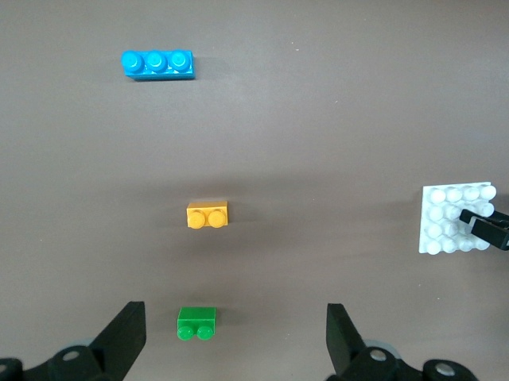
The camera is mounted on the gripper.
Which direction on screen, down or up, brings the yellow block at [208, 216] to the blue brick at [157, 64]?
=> up
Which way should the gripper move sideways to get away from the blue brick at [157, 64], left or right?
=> right
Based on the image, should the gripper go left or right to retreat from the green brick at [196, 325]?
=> right
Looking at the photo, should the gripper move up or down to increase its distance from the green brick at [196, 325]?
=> up
